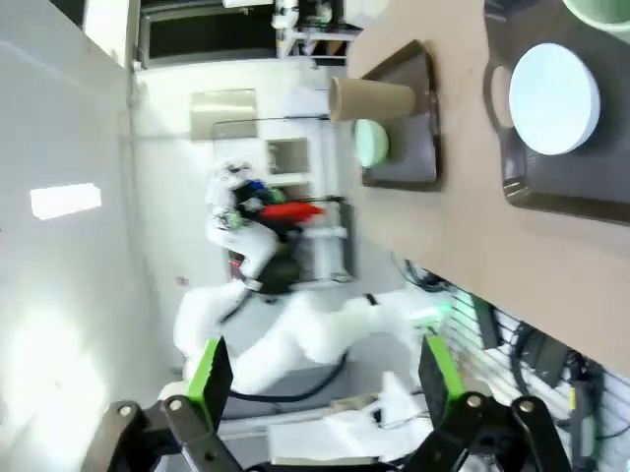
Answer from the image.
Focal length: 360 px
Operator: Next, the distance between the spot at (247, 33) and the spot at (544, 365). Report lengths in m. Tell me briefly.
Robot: Looks like 4.46 m.
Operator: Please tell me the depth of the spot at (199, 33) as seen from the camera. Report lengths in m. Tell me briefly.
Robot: Depth: 3.63 m.
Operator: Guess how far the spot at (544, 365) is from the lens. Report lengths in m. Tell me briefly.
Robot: Its depth is about 0.53 m.
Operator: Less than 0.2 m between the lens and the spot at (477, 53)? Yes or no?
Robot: No
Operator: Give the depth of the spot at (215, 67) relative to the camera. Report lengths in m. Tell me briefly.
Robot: It's about 3.82 m away.
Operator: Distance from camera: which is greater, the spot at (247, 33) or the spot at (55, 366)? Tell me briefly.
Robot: The spot at (247, 33), by depth.
